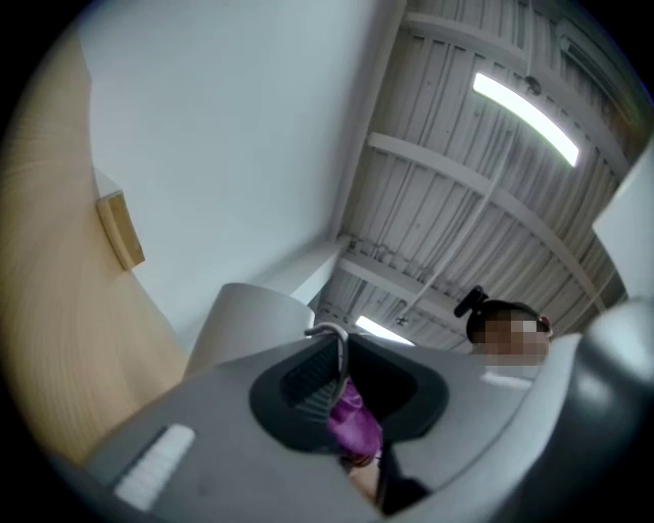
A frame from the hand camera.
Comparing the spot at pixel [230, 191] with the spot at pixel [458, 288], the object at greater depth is the spot at pixel [458, 288].
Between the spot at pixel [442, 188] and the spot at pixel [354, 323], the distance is 3.0 m.
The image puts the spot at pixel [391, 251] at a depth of 2.1 m.
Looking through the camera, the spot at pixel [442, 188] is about 1.4 m away.
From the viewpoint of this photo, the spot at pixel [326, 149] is 1.1 m away.
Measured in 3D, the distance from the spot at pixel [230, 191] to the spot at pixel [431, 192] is 1.9 m.
